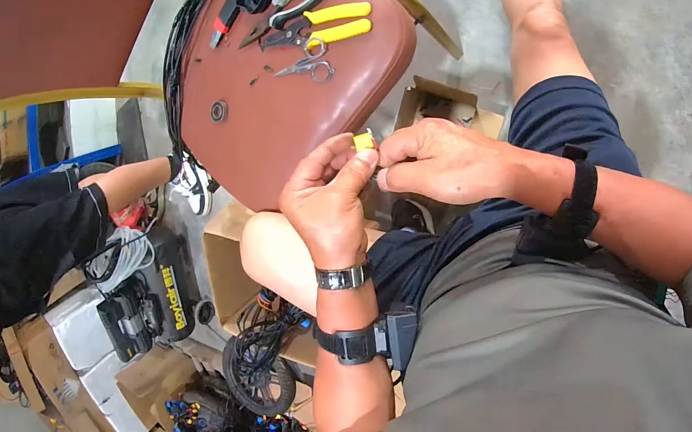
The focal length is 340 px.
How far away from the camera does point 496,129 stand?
63.0 cm

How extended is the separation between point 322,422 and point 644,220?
1.236 feet

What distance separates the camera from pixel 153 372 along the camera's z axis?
1.48 m

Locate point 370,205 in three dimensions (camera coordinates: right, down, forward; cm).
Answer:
(7.1, -3.0, 96.9)

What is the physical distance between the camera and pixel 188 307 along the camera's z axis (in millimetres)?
1350

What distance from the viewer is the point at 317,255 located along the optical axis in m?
0.31

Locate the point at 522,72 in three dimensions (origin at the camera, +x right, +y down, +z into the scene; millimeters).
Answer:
(261, -229, 434)

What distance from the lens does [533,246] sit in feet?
0.94

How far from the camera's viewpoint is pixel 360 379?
1.006ft

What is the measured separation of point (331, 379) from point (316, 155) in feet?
0.73

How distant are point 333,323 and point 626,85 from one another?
85.2 cm

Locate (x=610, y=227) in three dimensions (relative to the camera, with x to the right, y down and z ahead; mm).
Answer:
(210, 8, 210)

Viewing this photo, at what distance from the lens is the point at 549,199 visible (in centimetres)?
23.2

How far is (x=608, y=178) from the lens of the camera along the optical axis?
20.7cm

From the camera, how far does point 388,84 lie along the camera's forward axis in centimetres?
39.7

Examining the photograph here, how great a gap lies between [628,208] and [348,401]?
0.32 m
